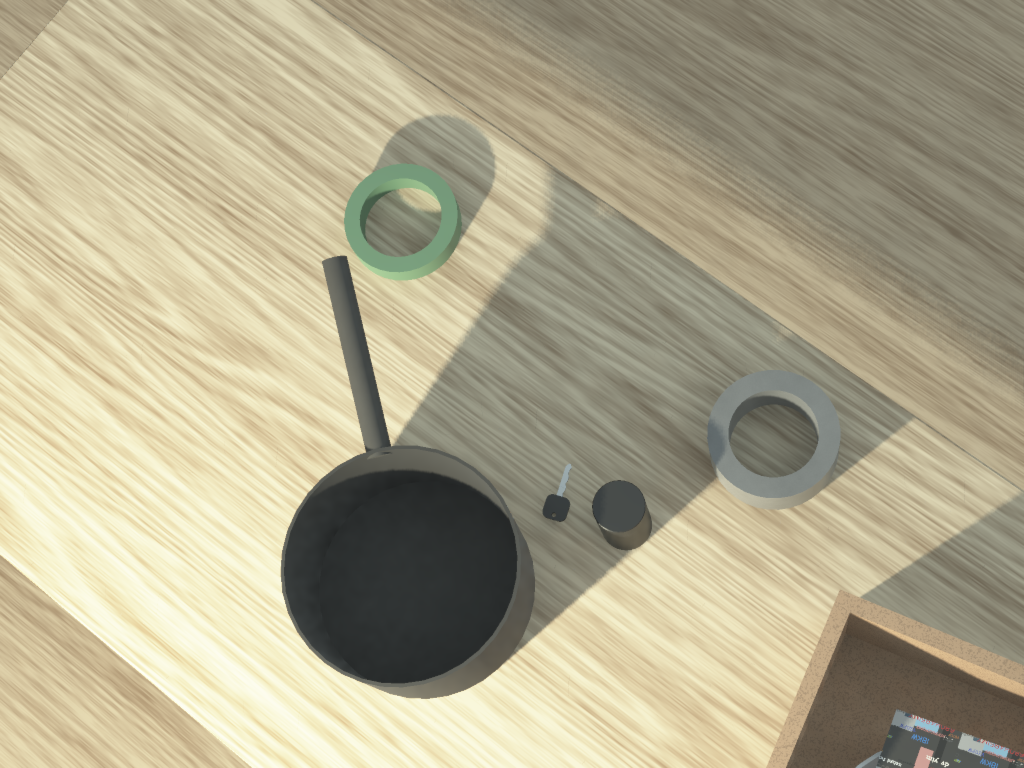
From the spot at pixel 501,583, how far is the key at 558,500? 0.09 metres.
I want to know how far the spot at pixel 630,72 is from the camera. 2.65 metres.
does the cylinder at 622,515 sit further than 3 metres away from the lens No.
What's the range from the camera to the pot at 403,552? 1.67 metres.
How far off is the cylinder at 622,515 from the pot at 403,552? 0.21 metres.
